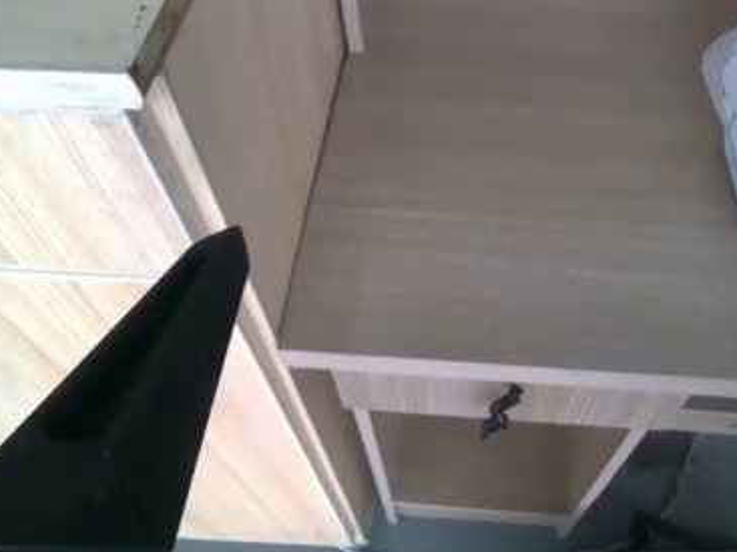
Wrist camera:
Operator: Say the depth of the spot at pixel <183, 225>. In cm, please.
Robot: Roughly 35.3 centimetres
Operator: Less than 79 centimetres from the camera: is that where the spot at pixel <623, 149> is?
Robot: Yep
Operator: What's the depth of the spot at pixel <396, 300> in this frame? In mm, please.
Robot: Roughly 509 millimetres
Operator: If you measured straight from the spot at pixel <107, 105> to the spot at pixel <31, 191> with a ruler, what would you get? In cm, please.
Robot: Roughly 8.6 centimetres
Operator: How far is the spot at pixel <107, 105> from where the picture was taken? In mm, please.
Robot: Roughly 284 millimetres
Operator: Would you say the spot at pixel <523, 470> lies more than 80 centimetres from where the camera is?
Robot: Yep
